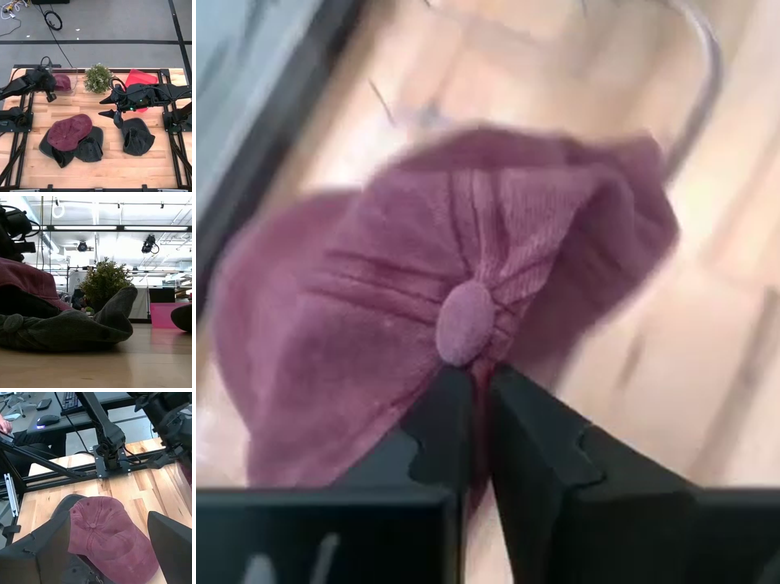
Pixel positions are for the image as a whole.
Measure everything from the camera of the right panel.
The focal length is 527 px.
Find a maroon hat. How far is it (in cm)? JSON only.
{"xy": [442, 325], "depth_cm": 10.3}
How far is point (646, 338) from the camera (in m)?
0.218
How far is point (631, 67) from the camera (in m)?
0.248
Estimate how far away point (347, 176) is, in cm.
27.3
